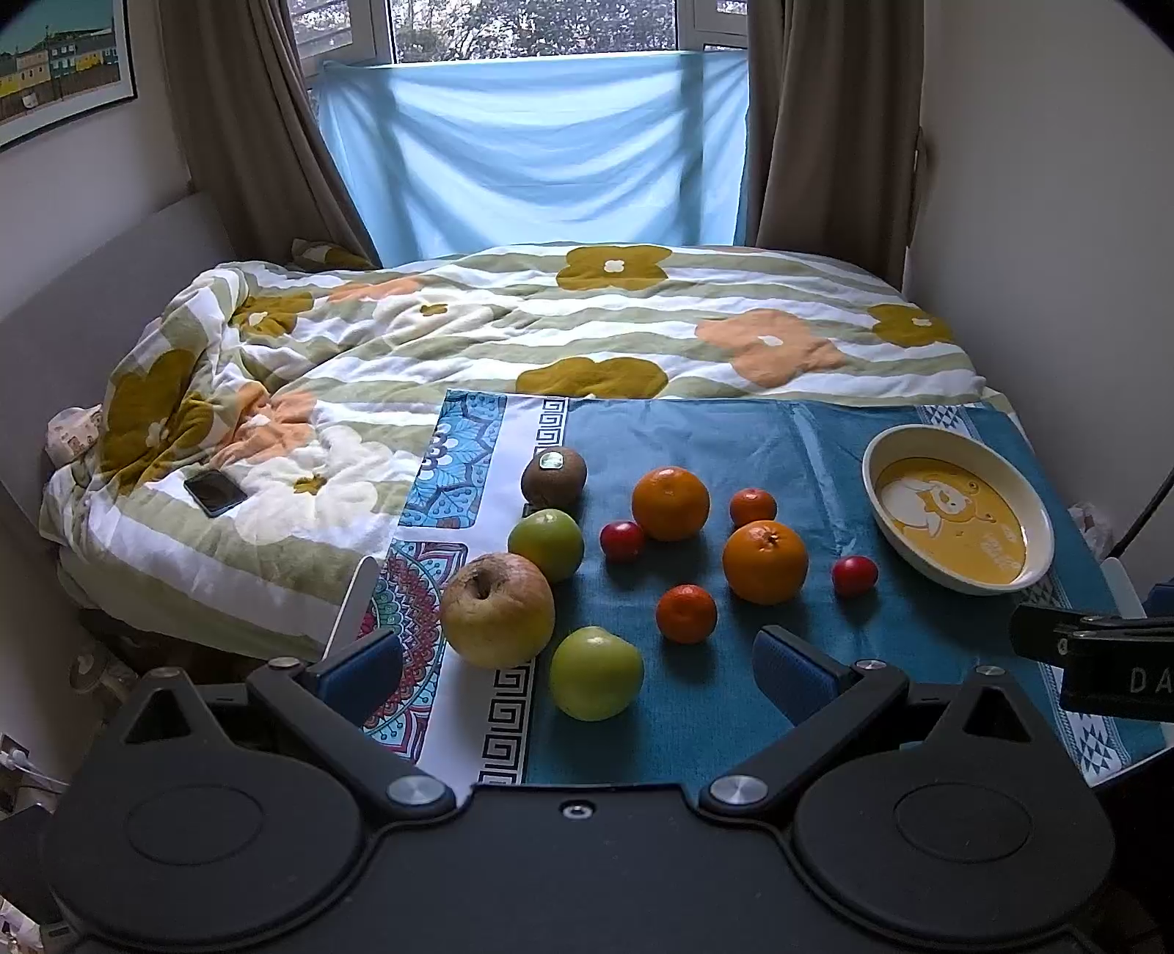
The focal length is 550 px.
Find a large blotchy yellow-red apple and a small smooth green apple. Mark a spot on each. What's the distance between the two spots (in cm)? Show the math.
Large blotchy yellow-red apple: pixel (499, 609), depth ≈ 31.3 cm
Small smooth green apple: pixel (594, 671), depth ≈ 30.0 cm
Difference across the image ≈ 6.4 cm
Depth difference = 31.3 - 30.0 = 1.3 cm
Distance = √(difference across the image² + depth difference²) = √(6.4² + 1.3²) = 6.5 cm
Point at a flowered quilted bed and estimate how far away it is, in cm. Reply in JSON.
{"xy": [588, 321], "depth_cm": 108.1}
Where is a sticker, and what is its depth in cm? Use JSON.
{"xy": [552, 460], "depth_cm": 43.9}
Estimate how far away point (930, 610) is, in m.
0.353
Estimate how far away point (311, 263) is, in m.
1.497
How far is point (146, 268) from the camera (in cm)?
99.4
